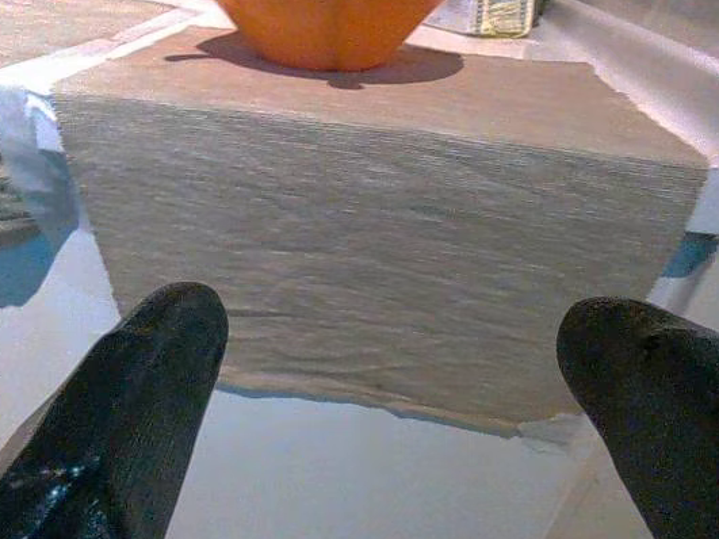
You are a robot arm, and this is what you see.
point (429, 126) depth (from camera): 28.5 cm
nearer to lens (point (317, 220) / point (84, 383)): point (84, 383)
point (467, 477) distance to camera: 43.9 cm
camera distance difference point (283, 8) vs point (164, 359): 24.2 cm
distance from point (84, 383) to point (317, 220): 24.8 cm
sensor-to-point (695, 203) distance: 27.5 cm
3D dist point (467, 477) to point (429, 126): 29.1 cm
